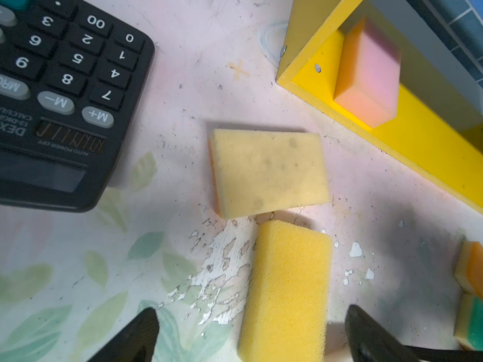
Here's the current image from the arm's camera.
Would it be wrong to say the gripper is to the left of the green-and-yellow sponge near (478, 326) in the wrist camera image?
no
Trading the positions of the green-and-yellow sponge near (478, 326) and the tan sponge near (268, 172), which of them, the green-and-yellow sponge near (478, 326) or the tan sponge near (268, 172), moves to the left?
the green-and-yellow sponge
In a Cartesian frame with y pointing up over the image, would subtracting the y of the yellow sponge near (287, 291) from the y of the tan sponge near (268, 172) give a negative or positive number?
positive
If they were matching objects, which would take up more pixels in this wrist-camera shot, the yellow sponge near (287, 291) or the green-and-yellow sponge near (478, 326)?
the yellow sponge
